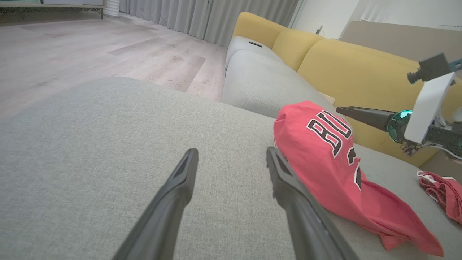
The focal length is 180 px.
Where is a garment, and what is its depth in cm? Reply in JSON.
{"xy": [313, 134], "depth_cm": 25.5}
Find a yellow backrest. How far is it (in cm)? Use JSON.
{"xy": [358, 74], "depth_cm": 89.8}
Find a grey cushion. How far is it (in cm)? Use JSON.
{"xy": [95, 145], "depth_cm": 21.8}
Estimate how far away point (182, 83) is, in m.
1.39
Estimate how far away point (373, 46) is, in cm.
122.4
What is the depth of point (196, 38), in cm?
322.6
